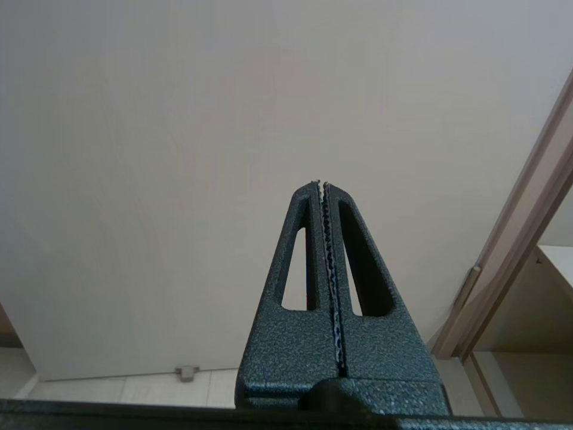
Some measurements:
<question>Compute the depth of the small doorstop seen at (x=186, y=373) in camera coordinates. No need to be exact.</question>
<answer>Looks like 86cm.</answer>
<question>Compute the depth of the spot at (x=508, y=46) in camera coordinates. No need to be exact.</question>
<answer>Looks like 52cm.</answer>
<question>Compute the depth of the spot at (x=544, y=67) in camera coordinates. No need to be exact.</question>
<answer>Looks like 54cm.</answer>
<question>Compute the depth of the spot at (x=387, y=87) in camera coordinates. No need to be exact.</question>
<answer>Looks like 54cm.</answer>
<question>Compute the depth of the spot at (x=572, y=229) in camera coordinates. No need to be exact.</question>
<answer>Looks like 68cm.</answer>
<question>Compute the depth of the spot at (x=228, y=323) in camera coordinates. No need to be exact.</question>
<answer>Looks like 82cm.</answer>
